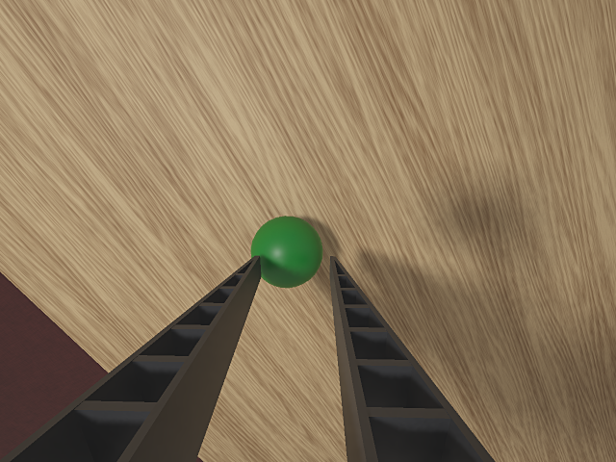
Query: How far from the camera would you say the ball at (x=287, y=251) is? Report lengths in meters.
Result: roughly 0.132 m
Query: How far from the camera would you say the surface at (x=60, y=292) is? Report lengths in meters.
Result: roughly 0.187 m
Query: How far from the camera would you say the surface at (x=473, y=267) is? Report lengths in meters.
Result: roughly 0.179 m
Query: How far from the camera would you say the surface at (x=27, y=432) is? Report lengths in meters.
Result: roughly 1.368 m
